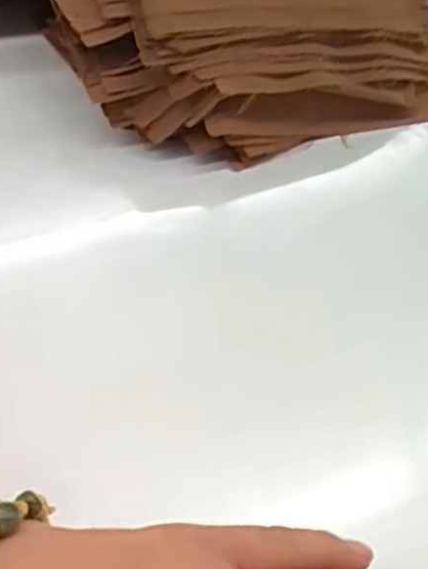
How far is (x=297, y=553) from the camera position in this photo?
23.4 centimetres

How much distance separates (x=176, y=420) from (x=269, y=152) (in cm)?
22.6

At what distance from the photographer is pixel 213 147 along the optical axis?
1.388 ft

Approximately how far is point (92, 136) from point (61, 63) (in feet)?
0.327

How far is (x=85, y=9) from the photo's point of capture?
0.413 meters

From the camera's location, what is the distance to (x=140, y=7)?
0.398 metres

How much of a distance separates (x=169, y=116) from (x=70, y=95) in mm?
88

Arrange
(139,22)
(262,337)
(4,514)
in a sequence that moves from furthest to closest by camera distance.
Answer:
(262,337) → (139,22) → (4,514)

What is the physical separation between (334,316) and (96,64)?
24.5 cm

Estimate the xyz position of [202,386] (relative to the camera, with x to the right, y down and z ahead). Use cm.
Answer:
(-0.9, 7.8, 53.2)

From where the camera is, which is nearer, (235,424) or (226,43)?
(226,43)

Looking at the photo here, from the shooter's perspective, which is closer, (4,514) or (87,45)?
(4,514)

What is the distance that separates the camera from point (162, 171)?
43.4 cm

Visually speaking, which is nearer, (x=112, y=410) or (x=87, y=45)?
(x=87, y=45)

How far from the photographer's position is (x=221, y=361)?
52.1 centimetres

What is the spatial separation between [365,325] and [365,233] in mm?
73

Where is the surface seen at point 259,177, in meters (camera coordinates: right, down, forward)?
(0.029, -0.068, 0.434)

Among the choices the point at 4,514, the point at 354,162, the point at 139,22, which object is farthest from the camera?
the point at 354,162

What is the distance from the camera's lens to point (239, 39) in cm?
41.1

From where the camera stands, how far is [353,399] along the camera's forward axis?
21.08 inches

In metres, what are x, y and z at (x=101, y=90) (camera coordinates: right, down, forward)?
(-0.070, -0.121, 0.415)

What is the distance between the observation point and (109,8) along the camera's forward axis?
0.406m

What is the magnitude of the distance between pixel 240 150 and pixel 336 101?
0.250 ft
